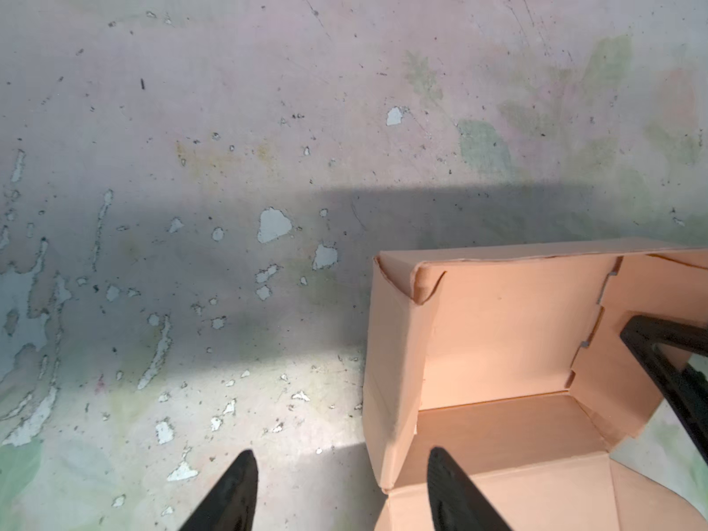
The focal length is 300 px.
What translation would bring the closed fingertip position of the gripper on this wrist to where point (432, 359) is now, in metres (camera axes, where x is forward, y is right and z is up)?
(0.084, 0.050, 0.006)

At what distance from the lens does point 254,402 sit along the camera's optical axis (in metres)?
0.17

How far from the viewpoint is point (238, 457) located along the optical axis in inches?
3.34

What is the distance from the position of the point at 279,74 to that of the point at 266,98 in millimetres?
16

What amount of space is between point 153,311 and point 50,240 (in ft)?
0.21

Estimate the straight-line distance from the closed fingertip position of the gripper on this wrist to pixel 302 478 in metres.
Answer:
0.11

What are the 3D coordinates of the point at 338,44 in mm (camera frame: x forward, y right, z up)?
(196, -11, 128)

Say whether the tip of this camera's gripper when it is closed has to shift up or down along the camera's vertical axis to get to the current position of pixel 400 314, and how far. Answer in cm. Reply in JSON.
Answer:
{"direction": "up", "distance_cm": 4.0}

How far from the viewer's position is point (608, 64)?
236 millimetres

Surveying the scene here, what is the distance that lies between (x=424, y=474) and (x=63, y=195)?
241mm

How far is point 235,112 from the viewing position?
0.592ft

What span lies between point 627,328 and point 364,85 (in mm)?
204

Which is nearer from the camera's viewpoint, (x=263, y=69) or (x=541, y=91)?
(x=263, y=69)

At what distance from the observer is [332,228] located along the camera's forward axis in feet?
0.61

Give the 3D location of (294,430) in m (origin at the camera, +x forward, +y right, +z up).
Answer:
(0.172, -0.037, -0.094)

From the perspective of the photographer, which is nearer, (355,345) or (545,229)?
(355,345)

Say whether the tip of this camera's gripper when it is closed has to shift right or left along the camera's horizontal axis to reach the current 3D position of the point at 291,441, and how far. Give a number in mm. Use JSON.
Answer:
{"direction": "left", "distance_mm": 33}

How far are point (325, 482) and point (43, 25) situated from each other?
0.29 meters

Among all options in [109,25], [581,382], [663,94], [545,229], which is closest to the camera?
[109,25]

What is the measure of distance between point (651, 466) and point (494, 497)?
0.16m

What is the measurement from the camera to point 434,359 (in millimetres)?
173

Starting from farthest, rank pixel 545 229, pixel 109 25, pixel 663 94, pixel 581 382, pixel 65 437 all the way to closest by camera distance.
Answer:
pixel 663 94 > pixel 545 229 > pixel 581 382 > pixel 109 25 > pixel 65 437

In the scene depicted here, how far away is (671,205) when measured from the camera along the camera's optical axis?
0.24 meters

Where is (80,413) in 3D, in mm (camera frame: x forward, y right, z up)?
(151, -151, -76)

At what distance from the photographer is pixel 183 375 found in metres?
0.16

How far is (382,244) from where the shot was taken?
19.2 cm
